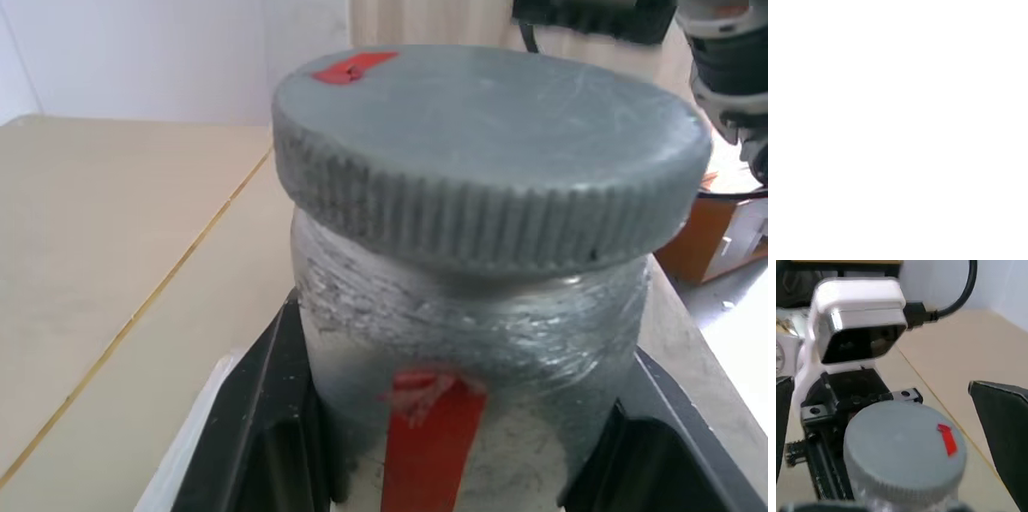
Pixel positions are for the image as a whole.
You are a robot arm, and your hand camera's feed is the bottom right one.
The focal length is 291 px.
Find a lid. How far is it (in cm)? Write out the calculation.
Position in the image: (902, 447)
Edge pixels: (844, 445), (965, 462)
Size in pixels = √((965 - 844)² + (462 - 445)²) = 122 px
Physical size ≈ 4.4 cm
Depth = focal length · physical size / size in pixels = 291 · 4.4 / 122 = 10.5 cm
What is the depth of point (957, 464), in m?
0.100
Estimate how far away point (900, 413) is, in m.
0.119
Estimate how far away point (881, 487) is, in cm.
9.3
